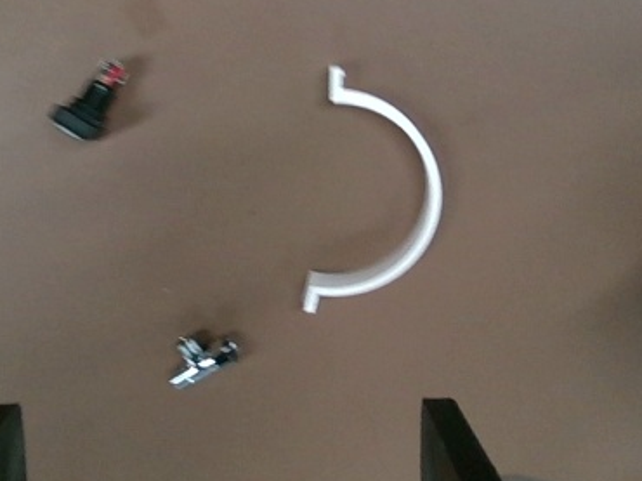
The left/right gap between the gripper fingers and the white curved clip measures 78 millimetres right.
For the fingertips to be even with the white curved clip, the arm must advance 366 millimetres.
